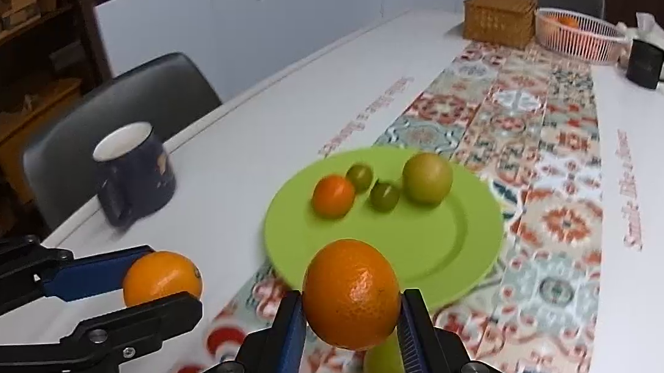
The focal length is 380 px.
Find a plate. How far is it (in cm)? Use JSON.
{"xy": [442, 248], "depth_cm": 32.3}
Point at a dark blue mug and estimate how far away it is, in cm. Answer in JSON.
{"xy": [137, 182], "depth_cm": 36.3}
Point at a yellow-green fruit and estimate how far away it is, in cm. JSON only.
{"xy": [384, 364], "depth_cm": 21.1}
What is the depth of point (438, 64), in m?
0.683
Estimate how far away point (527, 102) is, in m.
0.549
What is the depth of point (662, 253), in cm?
29.2
